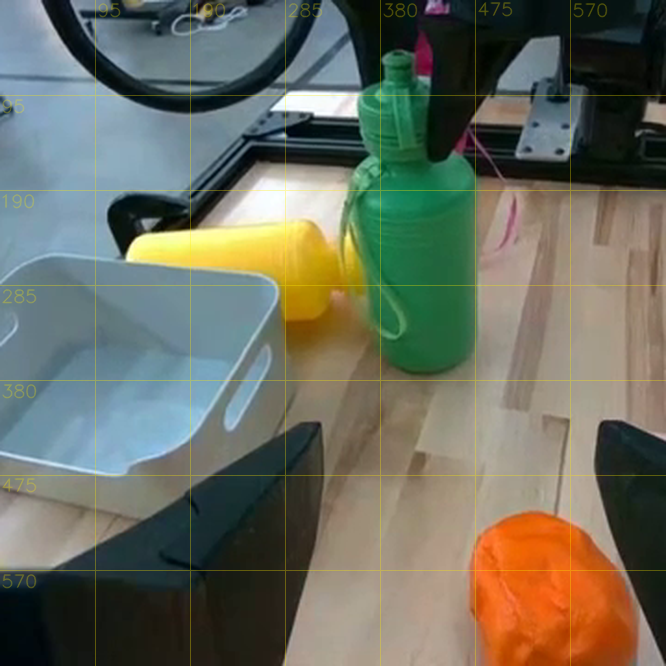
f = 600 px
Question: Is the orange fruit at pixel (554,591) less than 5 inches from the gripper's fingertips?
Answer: nope

